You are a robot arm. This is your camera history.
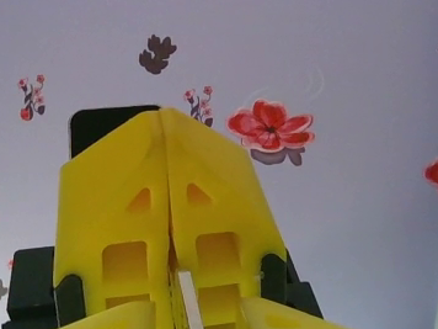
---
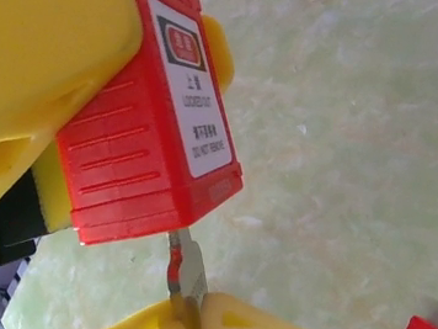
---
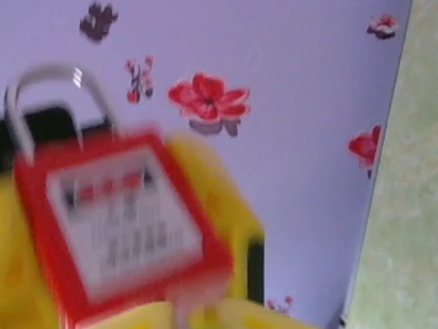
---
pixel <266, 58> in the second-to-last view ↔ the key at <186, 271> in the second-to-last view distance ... 38.5cm.
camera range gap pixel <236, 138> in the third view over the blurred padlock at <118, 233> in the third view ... 59.7cm.
